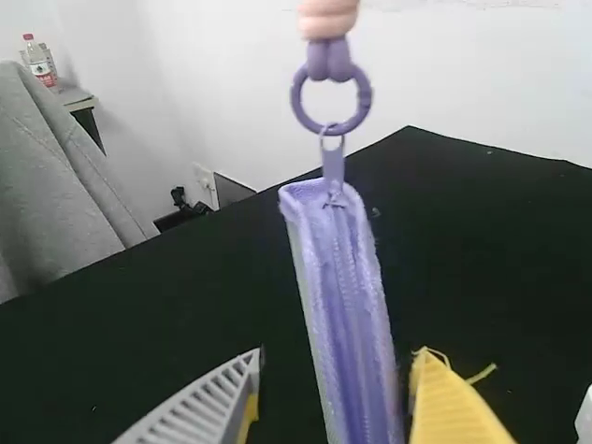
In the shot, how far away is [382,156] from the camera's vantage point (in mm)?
566

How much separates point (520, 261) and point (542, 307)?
0.180ft

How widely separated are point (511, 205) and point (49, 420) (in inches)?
18.66

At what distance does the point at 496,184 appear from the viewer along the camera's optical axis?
0.494m

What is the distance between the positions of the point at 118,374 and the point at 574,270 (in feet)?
1.322

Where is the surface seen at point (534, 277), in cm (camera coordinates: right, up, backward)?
(21.2, -4.9, -38.5)

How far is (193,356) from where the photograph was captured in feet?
1.161

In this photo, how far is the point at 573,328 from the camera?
0.340m

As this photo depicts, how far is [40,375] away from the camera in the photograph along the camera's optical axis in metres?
0.354

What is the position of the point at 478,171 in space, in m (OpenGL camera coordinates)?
(0.219, 0.061, -0.518)

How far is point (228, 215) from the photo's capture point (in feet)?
1.638

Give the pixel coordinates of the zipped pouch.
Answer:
[343,279]

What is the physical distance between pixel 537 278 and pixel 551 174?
17.7 centimetres

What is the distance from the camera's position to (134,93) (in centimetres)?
172.3

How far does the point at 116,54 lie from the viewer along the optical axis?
1636mm

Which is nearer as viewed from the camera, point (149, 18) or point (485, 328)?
point (485, 328)

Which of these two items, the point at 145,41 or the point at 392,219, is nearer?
the point at 392,219

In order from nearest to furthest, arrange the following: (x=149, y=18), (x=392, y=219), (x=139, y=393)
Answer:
(x=139, y=393) → (x=392, y=219) → (x=149, y=18)
